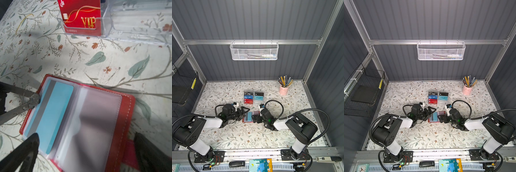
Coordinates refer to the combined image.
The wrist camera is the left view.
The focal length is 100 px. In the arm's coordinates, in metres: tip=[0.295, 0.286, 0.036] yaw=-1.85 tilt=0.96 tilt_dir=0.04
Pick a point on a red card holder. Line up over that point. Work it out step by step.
Red card holder: at (126, 118)
Going straight down, the gripper lands at: (92, 137)
Offset right in the image ≈ 0.039 m
Offset up in the image ≈ 0.016 m
Image right, in the arm's axes = (cos(yaw), sin(yaw)) = (cos(-1.85), sin(-1.85)) = (-0.276, -0.961)
Image up, in the arm's axes = (-sin(yaw), cos(yaw)) = (0.961, -0.276)
Move = offset right × image right + offset up × image up = 0.039 × (-0.276, -0.961) + 0.016 × (0.961, -0.276) = (0.005, -0.042) m
Goal = tip + move = (0.295, 0.286) + (0.005, -0.042) = (0.300, 0.244) m
Distance to move = √(0.005² + (-0.042)²) = 0.042 m
Already lined up (within 0.02 m)? 0.042 ≥ 0.02, so no
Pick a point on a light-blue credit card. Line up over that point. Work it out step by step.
Light-blue credit card: at (57, 108)
Going straight down, the gripper lands at: (92, 137)
Offset right in the image ≈ -0.049 m
Offset up in the image ≈ 0.034 m
Image right, in the arm's axes = (cos(yaw), sin(yaw)) = (cos(-1.85), sin(-1.85)) = (-0.276, -0.961)
Image up, in the arm's axes = (-sin(yaw), cos(yaw)) = (0.961, -0.276)
Move = offset right × image right + offset up × image up = -0.049 × (-0.276, -0.961) + 0.034 × (0.961, -0.276) = (0.046, 0.038) m
Goal = tip + move = (0.295, 0.286) + (0.046, 0.038) = (0.341, 0.324) m
Distance to move = √(0.046² + 0.038²) = 0.060 m
Already lined up (within 0.02 m)? 0.060 ≥ 0.02, so no
